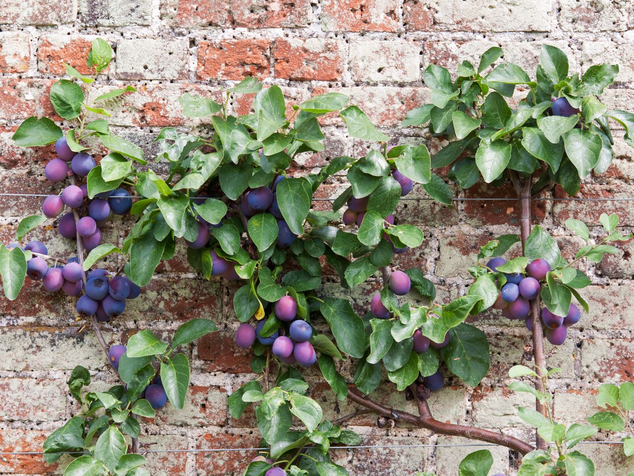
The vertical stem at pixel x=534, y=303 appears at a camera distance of 135 cm.
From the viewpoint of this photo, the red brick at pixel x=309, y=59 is 145 cm away.
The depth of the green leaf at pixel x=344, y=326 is 134 cm.
